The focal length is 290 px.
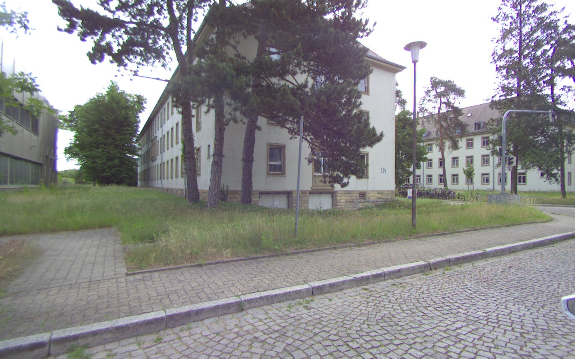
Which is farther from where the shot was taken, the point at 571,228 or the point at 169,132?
the point at 169,132

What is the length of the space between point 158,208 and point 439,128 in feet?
175

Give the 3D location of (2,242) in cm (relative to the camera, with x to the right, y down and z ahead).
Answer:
(-599, 122, 615)

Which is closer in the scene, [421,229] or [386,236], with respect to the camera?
[386,236]

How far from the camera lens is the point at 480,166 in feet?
191

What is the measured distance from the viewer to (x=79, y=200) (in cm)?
1420

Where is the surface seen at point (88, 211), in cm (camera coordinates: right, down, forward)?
(-756, 109, 1108)

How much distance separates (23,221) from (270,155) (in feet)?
56.4

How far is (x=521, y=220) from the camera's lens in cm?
1148

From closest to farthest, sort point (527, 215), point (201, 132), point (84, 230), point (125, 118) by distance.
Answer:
point (84, 230) → point (527, 215) → point (201, 132) → point (125, 118)

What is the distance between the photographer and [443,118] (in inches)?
2041

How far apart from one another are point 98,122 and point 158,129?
10064mm

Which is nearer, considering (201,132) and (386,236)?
(386,236)

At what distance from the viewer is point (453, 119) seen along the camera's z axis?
51.4m

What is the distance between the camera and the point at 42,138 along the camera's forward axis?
98.4ft

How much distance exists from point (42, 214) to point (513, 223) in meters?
15.7

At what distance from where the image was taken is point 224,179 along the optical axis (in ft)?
62.5

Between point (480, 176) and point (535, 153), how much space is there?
33.8m

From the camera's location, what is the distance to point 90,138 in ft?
140

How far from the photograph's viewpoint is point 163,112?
3904cm

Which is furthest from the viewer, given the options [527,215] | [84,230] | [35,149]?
[35,149]

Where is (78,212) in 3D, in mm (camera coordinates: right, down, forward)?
(-7464, 1062, 10404)

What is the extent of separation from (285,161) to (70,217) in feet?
46.1
